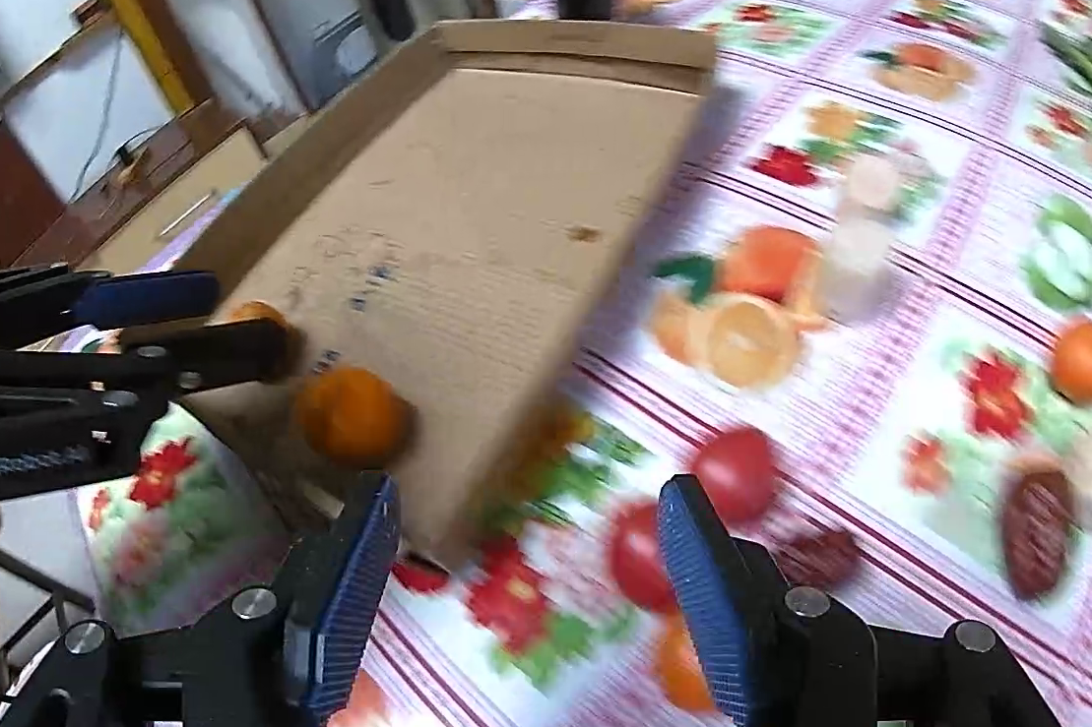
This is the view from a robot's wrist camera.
If the image were flipped top to bottom before planning, on which side, right or left, would the real orange at pixel <353, 418> appear?
(a) right
(b) left
(b) left
Which side edge, right or left, would the real orange at pixel <353, 418> leave the frame through if it took the longest horizontal path out?
(a) left
(b) right
(b) right
